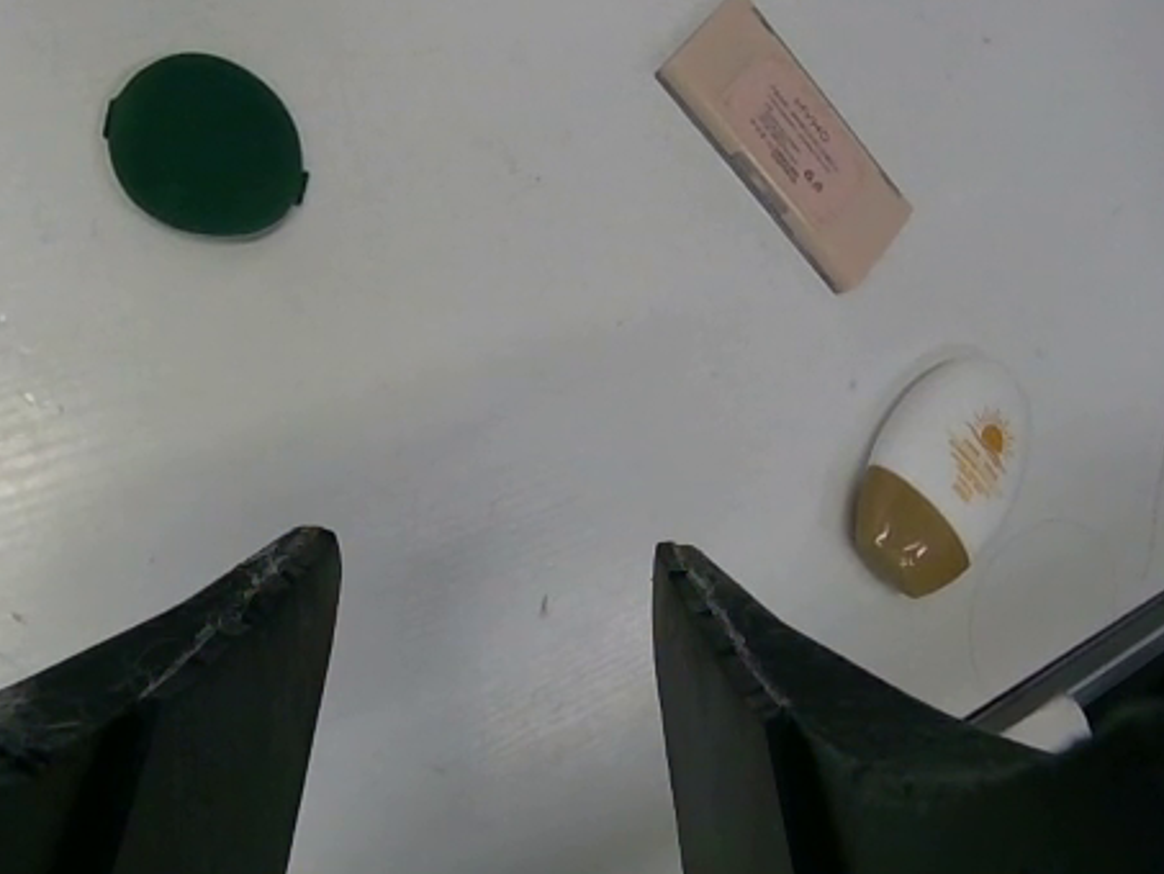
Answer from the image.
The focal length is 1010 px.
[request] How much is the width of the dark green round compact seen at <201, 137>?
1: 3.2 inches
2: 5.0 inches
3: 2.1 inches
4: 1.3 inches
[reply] 3
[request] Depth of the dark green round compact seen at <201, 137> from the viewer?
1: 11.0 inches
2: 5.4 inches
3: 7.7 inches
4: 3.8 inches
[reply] 1
